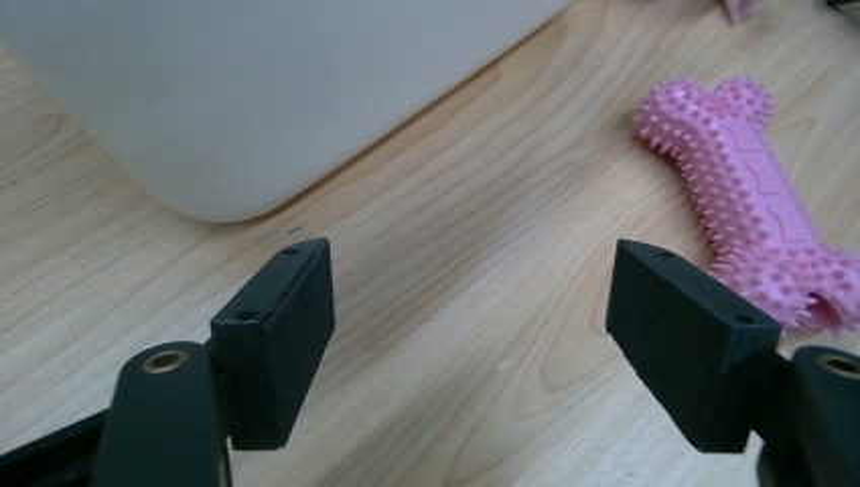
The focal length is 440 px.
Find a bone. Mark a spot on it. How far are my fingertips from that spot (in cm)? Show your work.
Where the fingertips would meet: at (467, 273), depth ≈ 11.4 cm
Bone: at (749, 207), depth ≈ 16.4 cm
Ahead = object depth - fingertip depth = 16.4 - 11.4 = 5.0 cm
Right of the fingertips ≈ 11.0 cm
Down from the fingertips ≈ -2.1 cm
Straight-line distance = sqrt(ahead^2 + right^2 + down^2) = sqrt(5.0^2 + 11.0^2 + (-2.1)^2) = 12.3 cm
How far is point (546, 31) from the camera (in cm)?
24.3
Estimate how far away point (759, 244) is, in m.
0.158
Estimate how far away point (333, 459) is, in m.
0.142
